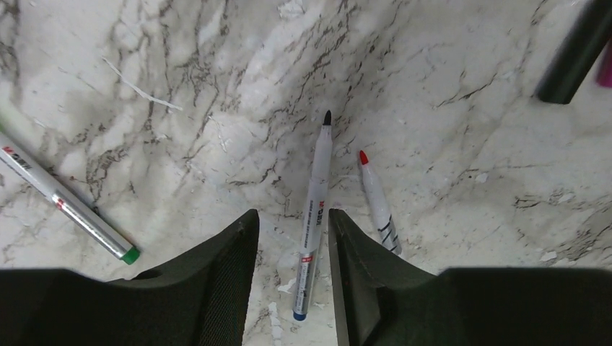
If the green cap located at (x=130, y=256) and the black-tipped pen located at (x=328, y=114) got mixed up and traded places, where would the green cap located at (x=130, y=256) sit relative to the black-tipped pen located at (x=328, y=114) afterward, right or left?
right

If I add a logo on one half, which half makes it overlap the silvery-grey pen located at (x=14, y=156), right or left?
left

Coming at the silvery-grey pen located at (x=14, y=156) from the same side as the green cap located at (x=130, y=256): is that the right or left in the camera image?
right

